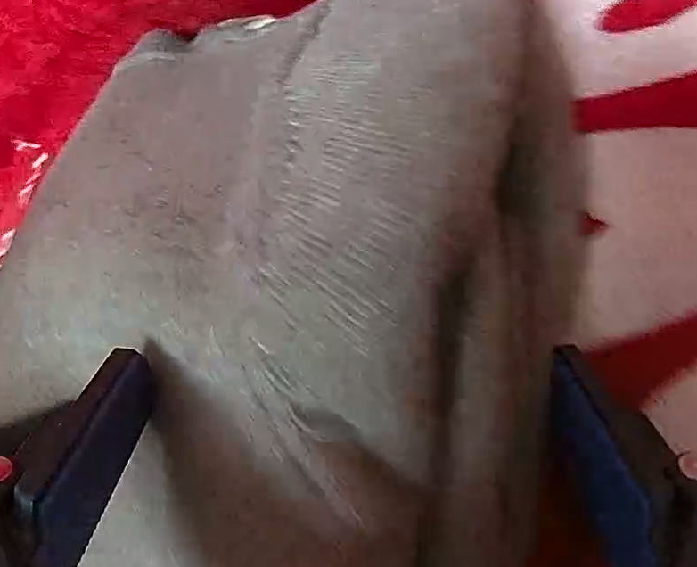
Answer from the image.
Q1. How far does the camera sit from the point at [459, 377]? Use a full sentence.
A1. The distance from the camera to the point at [459, 377] is 4.2 inches.

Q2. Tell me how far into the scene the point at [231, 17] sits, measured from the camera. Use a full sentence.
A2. The camera depth at the point at [231, 17] is 9.5 inches.

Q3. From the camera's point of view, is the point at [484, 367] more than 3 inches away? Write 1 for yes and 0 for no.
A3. 1

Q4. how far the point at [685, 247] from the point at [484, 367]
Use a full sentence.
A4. As the crow flies, the point at [685, 247] to the point at [484, 367] is 2.2 inches.

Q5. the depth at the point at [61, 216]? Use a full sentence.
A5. The distance between the lens and the point at [61, 216] is 6.8 inches.

